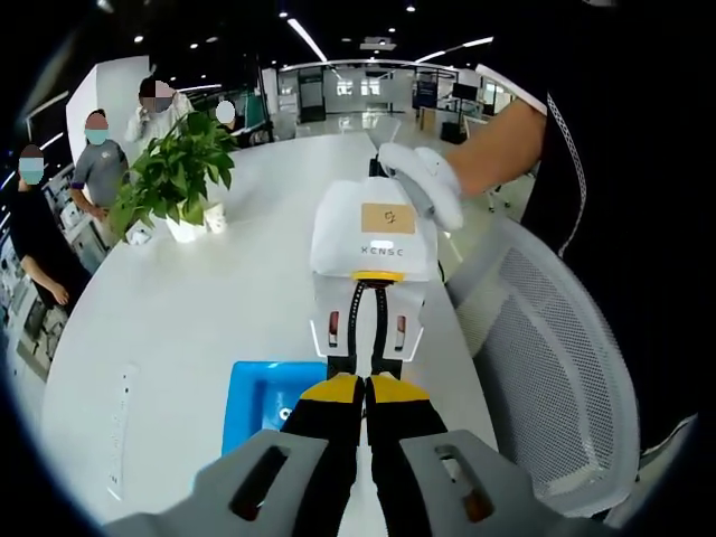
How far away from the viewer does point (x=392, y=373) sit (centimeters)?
16.5cm.
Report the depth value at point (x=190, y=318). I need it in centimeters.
Close to 35.0cm.
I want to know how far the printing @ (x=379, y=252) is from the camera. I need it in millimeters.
107mm or so.
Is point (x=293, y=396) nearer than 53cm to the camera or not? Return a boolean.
True
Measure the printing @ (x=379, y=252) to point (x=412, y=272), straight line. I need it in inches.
It comes to 0.7in.
